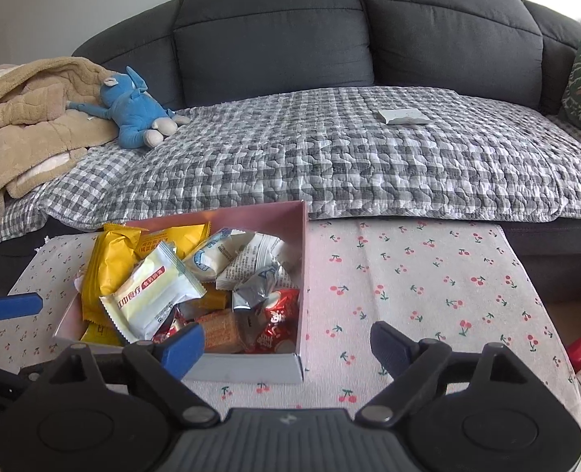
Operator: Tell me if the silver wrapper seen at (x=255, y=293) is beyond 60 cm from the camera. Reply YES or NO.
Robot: NO
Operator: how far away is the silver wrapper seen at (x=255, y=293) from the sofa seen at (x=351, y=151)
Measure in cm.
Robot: Roughly 24.1 cm in a straight line.
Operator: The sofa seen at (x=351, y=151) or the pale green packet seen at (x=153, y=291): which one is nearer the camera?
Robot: The pale green packet, I think.
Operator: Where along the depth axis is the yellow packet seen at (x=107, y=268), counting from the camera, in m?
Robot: I'd estimate 0.248 m.
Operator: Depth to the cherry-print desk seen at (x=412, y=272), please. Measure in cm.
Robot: About 29.5 cm.
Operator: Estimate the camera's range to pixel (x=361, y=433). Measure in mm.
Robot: Pixel (x=361, y=433) sits about 45 mm away.
